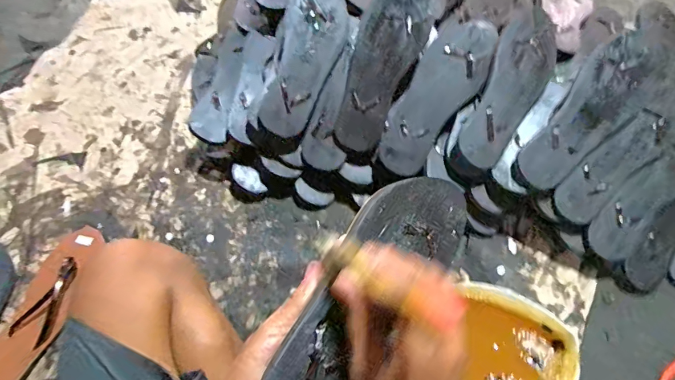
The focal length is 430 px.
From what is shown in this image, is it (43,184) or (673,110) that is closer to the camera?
(673,110)

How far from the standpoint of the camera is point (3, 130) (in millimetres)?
809

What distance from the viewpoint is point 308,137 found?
0.668m

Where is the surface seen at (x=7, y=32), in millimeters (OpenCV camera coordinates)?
(-685, -328, 944)

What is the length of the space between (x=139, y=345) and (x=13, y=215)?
17.78 inches

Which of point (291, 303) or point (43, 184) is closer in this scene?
point (291, 303)

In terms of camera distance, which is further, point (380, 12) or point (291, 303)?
point (380, 12)

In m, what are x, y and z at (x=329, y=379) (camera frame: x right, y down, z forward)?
(-0.006, 0.138, 0.307)

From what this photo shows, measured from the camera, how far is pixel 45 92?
84.8 cm

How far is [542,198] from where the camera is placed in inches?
23.32

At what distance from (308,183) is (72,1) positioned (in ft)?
2.369

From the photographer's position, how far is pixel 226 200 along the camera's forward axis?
28.83 inches

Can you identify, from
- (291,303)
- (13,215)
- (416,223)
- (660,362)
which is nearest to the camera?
(291,303)

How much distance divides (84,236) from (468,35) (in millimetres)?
661

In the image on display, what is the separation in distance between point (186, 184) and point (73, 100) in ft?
1.010

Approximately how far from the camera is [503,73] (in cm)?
59.6

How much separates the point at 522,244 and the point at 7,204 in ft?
2.775

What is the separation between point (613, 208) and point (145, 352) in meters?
0.622

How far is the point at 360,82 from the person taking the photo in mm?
635

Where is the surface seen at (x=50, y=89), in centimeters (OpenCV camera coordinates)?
(-54.3, -18.9, 85.2)

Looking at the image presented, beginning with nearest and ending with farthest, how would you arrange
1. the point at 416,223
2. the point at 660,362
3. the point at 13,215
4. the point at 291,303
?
the point at 291,303
the point at 416,223
the point at 660,362
the point at 13,215

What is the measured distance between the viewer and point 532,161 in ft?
1.901

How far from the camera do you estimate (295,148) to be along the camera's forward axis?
0.673m
